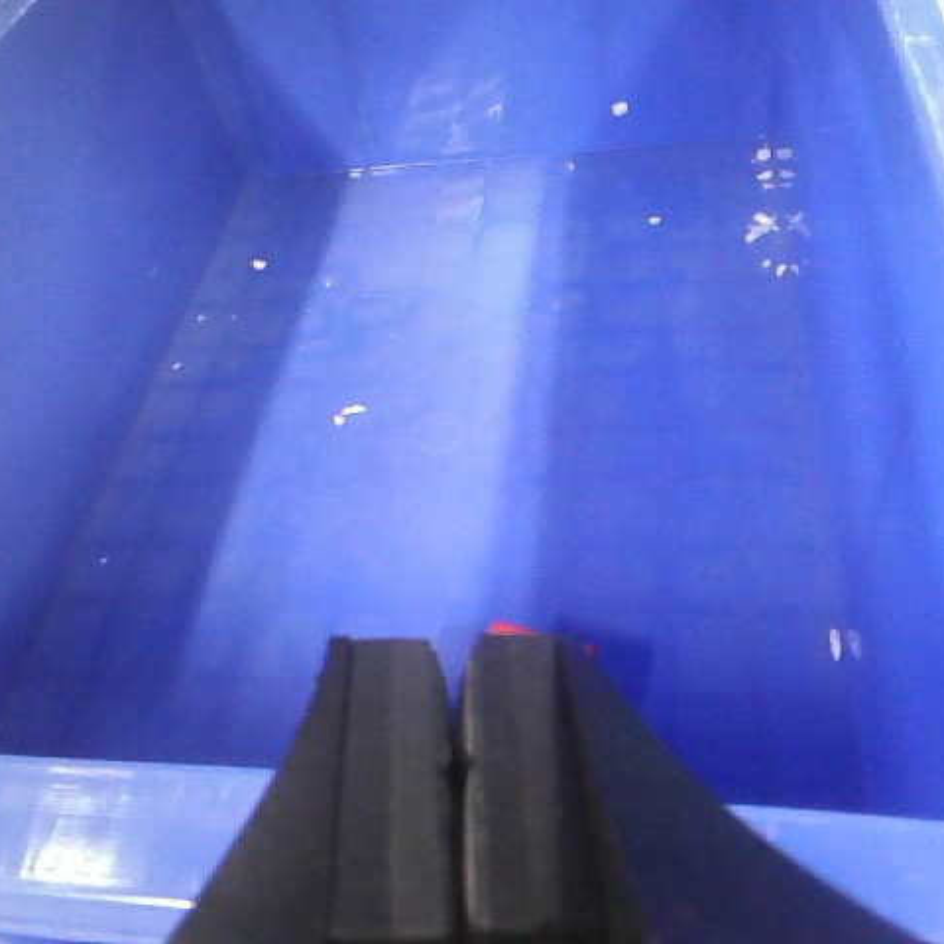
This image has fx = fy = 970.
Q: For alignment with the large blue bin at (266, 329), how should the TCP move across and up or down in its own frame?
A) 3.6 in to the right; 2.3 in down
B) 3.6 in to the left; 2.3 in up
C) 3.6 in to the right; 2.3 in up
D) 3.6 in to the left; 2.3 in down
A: D)
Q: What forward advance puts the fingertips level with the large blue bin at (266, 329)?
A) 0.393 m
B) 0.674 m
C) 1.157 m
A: A)
